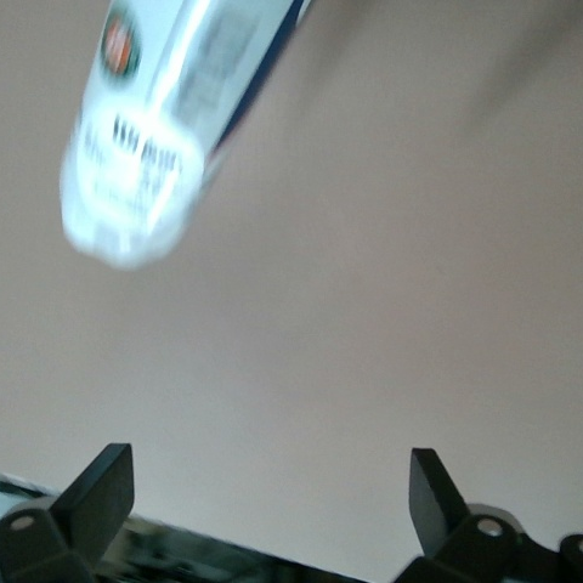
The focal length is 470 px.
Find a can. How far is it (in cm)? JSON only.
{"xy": [153, 120], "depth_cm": 20.6}
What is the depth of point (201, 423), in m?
0.509
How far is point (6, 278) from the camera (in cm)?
38.5
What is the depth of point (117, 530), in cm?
13.8
